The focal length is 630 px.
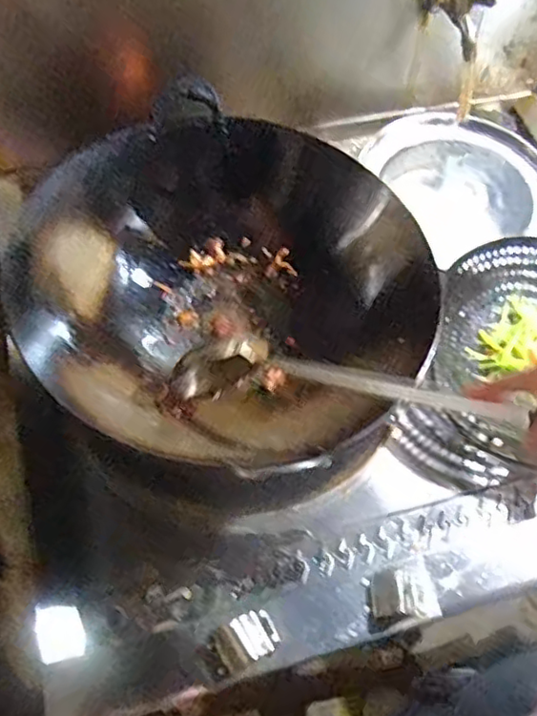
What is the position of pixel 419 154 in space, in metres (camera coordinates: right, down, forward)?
(0.246, -0.330, 1.037)

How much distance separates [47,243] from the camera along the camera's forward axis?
0.741 meters

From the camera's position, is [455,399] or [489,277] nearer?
[455,399]

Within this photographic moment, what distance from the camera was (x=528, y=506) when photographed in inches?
30.48

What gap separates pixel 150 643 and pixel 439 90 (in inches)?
36.67

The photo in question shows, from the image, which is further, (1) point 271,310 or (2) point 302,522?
(1) point 271,310

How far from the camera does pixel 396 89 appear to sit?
1062mm

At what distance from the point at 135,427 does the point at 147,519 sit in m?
0.154

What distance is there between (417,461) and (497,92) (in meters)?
0.708

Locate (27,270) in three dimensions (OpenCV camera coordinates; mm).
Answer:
(-265, -96, 709)

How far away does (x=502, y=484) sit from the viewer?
79.0 centimetres

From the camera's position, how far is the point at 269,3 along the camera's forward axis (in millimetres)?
940

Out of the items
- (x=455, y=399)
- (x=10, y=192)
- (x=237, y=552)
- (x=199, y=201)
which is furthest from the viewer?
(x=10, y=192)

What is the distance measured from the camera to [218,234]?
858 mm

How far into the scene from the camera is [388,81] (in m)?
1.051

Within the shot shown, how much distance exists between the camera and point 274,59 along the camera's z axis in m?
1.019

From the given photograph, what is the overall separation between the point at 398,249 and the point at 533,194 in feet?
1.572

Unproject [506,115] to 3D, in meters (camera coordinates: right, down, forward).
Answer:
(0.417, -0.425, 1.114)

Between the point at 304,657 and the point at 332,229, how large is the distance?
52.6 cm

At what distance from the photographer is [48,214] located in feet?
2.452

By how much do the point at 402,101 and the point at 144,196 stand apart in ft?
1.673

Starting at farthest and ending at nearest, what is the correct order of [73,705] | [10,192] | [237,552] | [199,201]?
1. [10,192]
2. [199,201]
3. [237,552]
4. [73,705]
